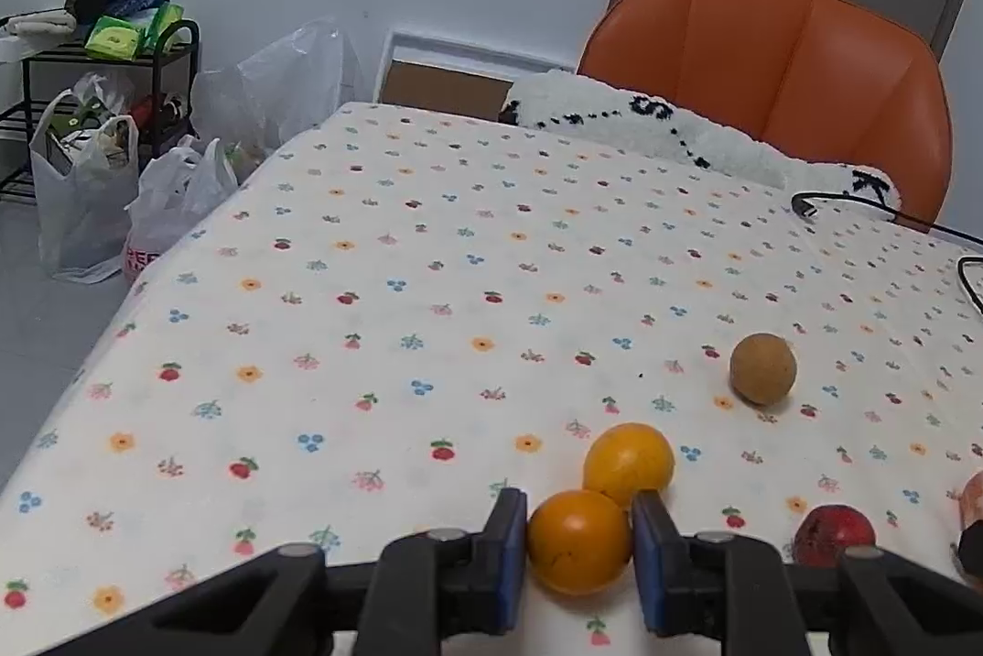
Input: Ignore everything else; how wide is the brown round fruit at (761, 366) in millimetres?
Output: about 25 millimetres
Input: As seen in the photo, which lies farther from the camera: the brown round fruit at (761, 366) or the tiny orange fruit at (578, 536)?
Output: the brown round fruit
